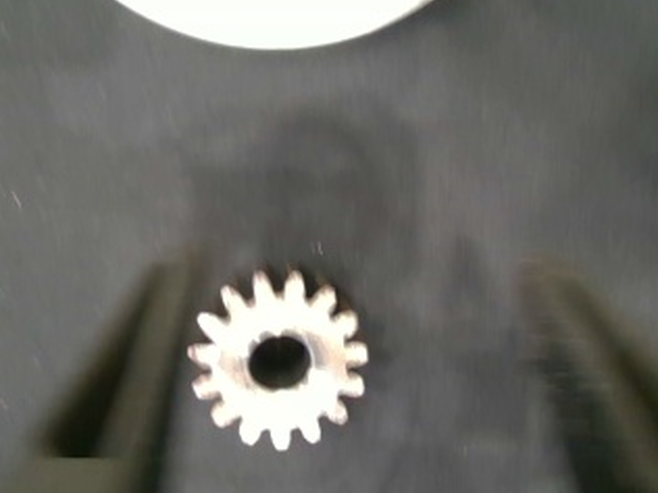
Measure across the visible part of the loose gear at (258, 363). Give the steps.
True size ≈ 4.2 cm
Opposite edges: (194, 380), (352, 341)
Apparent size = sqrt((352 - 194)^2 + (380 - 341)^2) = 163 px
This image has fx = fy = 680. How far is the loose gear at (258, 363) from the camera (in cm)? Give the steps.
Distance = focal length * true size / apparent size = 680 * 4.2 / 163 = 17.5 cm
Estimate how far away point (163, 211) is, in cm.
17.5
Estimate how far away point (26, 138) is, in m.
0.17
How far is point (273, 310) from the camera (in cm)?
17.1
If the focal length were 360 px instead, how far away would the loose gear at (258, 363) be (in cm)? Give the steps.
Distance = focal length * true size / apparent size = 360 * 4.2 / 163 = 9.3 cm
